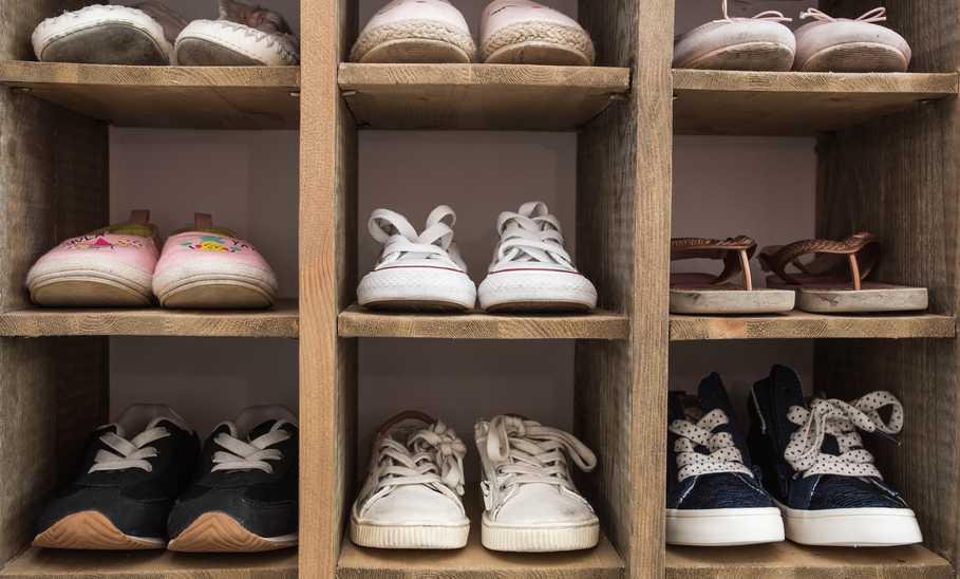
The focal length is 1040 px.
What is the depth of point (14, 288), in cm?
65.5
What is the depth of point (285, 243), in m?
0.806
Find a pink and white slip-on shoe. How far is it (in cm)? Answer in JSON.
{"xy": [98, 267], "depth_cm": 64.3}
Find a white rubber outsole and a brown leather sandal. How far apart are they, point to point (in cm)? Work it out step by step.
White rubber outsole: pixel (852, 527), depth ≈ 64.8 cm
Brown leather sandal: pixel (836, 276), depth ≈ 74.9 cm
Gap across the image ≈ 16.0 cm
Depth gap = 74.9 − 64.8 = 10.1 cm
Distance = √(gap across the image² + depth gap²) = √(16.0² + 10.1²) = 18.9 cm
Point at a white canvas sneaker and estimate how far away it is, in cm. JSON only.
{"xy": [413, 488], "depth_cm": 66.3}
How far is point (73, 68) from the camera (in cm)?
63.1
